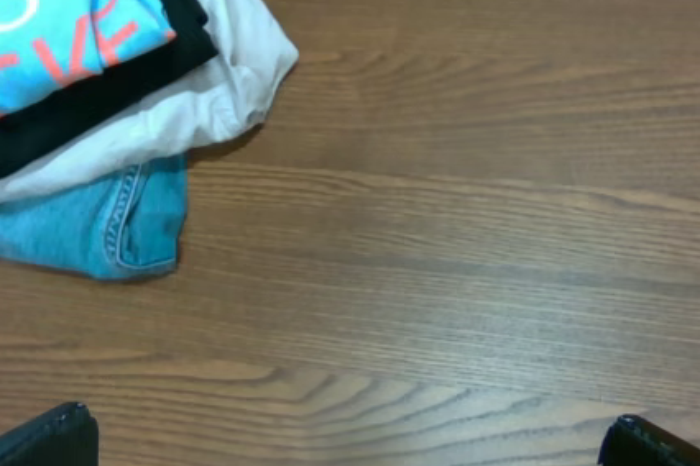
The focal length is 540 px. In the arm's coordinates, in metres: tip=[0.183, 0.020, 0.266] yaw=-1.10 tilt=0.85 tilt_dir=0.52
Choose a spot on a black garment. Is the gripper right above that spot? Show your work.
Black garment: pixel (20, 137)
Spot straight below the gripper: (371, 457)
Error right in the image ≈ -0.235 m
Error up in the image ≈ 0.197 m
Image right, in the arm's axes = (cos(yaw), sin(yaw)) = (cos(-1.10), sin(-1.10)) = (0.454, -0.891)
Image up, in the arm's axes = (-sin(yaw), cos(yaw)) = (0.891, 0.454)
Move = error right × image right + error up × image up = -0.235 × (0.454, -0.891) + 0.197 × (0.891, 0.454) = (0.069, 0.299) m
New position = tip + move = (0.183, 0.020) + (0.069, 0.299) = (0.252, 0.319) m
Distance to move = √(0.069² + 0.299²) = 0.307 m
Lined up (within 0.02 m)? 0.307 ≥ 0.02, so no
